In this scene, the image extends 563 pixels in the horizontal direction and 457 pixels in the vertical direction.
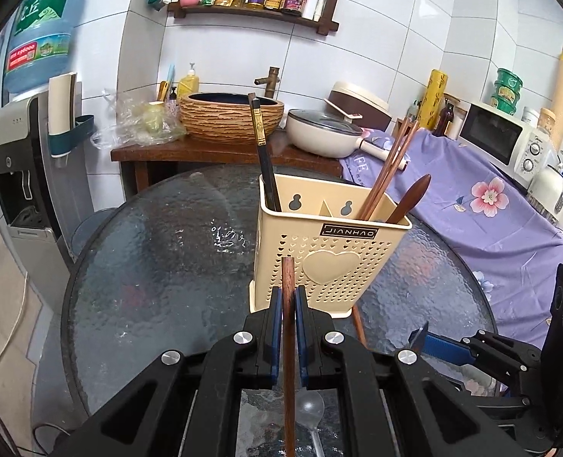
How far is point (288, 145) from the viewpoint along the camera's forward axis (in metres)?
0.838

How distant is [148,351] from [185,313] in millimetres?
69

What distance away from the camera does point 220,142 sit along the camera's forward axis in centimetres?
72.8

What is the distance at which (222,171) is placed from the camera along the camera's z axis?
22.74 inches

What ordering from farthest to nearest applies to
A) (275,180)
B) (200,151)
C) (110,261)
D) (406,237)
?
(200,151)
(406,237)
(110,261)
(275,180)

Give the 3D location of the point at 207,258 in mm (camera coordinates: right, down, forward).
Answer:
(-111, 44, 337)

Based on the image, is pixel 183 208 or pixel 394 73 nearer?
pixel 183 208

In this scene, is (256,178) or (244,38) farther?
(244,38)

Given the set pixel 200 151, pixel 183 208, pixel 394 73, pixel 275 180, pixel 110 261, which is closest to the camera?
pixel 275 180

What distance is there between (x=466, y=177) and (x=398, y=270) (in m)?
0.677

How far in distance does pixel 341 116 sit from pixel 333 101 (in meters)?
0.138

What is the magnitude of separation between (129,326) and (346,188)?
300mm

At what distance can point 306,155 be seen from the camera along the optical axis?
0.786 metres

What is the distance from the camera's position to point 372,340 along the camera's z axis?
0.266 m

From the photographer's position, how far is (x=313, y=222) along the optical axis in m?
0.184

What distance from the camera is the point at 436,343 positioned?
135 mm

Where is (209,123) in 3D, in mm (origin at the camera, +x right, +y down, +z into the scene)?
(-228, -330, 663)

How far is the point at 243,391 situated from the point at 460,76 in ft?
5.071

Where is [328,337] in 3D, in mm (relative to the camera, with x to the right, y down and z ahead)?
(17, 39, 78)

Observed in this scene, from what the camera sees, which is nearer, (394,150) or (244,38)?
(394,150)

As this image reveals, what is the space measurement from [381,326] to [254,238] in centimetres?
24.4

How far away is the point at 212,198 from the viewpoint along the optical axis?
471mm

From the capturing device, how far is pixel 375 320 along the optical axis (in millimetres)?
293
